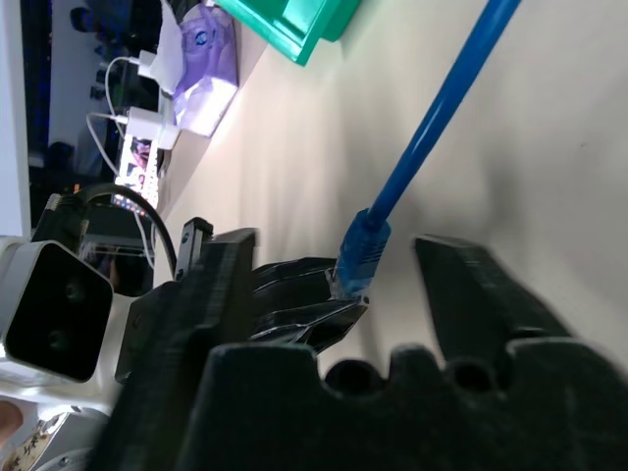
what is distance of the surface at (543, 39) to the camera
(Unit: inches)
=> Looks like 5.0 in.
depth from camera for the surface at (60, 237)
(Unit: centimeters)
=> 16.3 cm, roughly.
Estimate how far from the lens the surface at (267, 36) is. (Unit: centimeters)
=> Approximately 22.5 cm.
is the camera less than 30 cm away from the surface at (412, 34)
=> Yep.
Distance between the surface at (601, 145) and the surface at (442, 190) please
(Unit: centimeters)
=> roughly 5.6 cm
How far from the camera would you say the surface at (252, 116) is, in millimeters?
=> It's roughly 351 mm from the lens.
